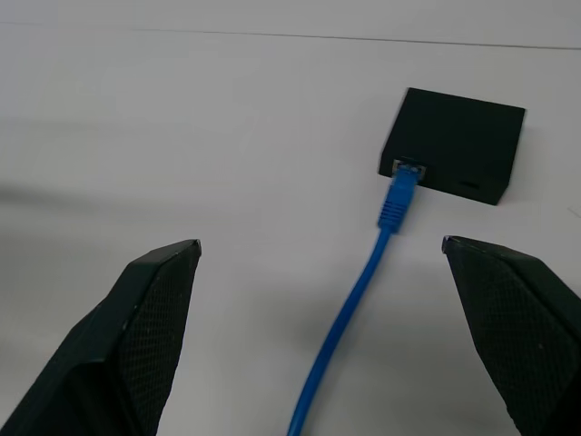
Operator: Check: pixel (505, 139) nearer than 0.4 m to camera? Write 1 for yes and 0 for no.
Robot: 1
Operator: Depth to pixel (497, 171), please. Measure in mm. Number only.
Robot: 151
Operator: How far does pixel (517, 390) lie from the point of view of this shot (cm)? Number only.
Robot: 6.9
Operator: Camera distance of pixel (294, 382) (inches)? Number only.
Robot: 5.4
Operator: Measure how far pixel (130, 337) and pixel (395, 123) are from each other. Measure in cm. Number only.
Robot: 15.1
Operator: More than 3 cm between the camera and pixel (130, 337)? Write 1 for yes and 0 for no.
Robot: 1
